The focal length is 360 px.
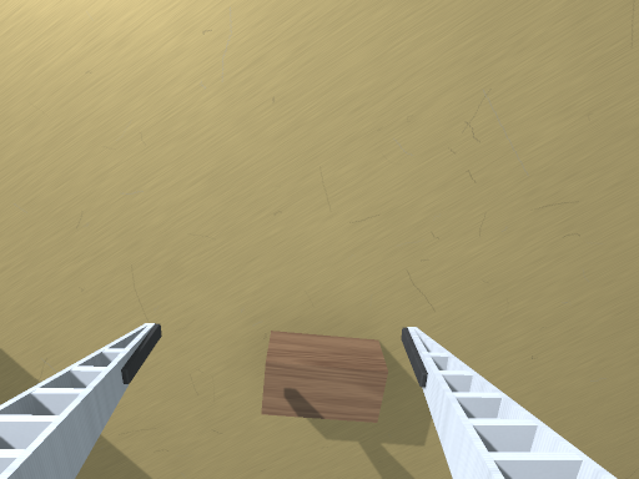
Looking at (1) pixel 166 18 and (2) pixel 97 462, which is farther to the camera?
(2) pixel 97 462

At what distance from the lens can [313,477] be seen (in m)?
0.267

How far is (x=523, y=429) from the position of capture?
3.72 inches

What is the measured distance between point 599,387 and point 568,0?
0.783ft

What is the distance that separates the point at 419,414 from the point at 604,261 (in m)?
0.152

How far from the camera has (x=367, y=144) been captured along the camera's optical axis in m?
0.192

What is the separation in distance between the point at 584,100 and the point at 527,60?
0.038 m

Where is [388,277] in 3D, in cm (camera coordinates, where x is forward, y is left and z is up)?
(21.7, -4.1, -2.3)

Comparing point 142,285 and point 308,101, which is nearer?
point 308,101

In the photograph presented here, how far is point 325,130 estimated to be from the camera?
18.9 cm

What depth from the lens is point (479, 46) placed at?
0.585ft

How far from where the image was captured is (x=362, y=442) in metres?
0.258

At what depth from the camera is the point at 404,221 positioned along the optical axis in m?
0.206

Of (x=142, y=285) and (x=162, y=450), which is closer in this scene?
(x=142, y=285)

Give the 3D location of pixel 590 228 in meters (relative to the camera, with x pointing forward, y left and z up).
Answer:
(0.211, -0.157, 0.006)

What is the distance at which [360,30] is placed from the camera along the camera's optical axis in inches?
6.87

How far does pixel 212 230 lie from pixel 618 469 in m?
0.343
